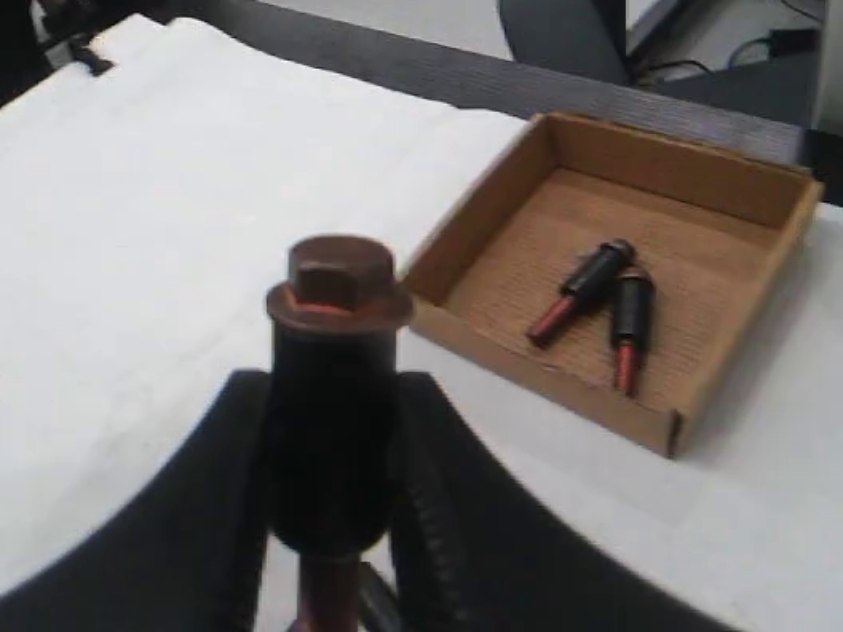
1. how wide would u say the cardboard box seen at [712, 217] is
Somewhere near 15.6 centimetres.
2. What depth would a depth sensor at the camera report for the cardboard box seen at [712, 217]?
Approximately 43.2 centimetres.
